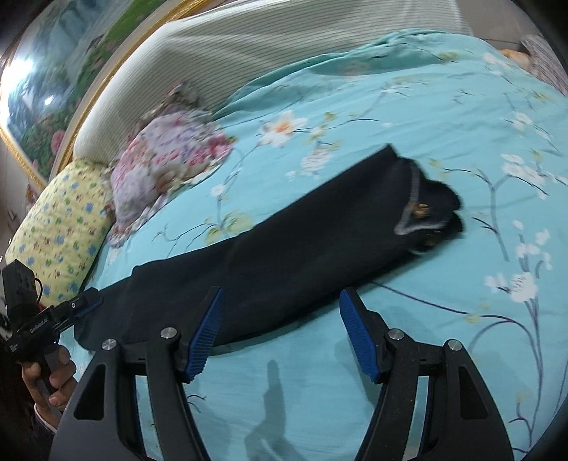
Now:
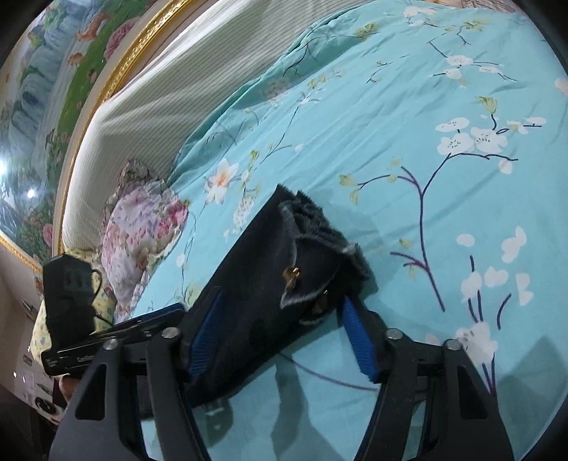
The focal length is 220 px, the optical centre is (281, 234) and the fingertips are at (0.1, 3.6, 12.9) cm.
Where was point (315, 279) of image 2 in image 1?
[439, 215]
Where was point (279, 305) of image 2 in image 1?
[395, 234]
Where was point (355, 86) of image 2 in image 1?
[441, 99]
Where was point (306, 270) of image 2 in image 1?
[432, 207]
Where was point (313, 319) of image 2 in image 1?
[423, 250]
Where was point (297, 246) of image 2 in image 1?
[420, 190]
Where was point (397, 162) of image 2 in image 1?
[475, 165]
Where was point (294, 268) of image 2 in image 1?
[419, 204]
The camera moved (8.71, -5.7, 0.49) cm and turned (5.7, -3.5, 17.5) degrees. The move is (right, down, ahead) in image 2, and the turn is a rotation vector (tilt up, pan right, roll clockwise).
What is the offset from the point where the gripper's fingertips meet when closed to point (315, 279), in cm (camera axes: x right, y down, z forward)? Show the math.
Match in image 1: (439, 215)
Lens distortion: too large to triangulate
Estimated depth ≈ 11.1 cm
Right of the camera = (x - centre x) × depth / focal length = (315 - 281) × 11.1 / 220 = 1.7 cm
Down from the camera = (y - centre y) × depth / focal length = (279 - 234) × 11.1 / 220 = 2.3 cm
Offset = (right, down, depth) - fingertips = (1.7, 2.3, 11.1) - (0.1, 3.6, 12.9) = (1.6, -1.3, -1.8) cm
Between the fingers? maybe
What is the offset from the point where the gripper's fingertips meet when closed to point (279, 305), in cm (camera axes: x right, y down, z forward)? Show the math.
Match in image 1: (395, 234)
Lens distortion: too large to triangulate
Estimated depth ≈ 12.2 cm
Right of the camera ≈ -0.1 cm
Down from the camera ≈ 4.1 cm
Offset = (right, down, depth) - fingertips = (-0.1, 4.1, 12.2) - (0.1, 3.6, 12.9) = (-0.2, 0.5, -0.7) cm
Between the fingers? yes
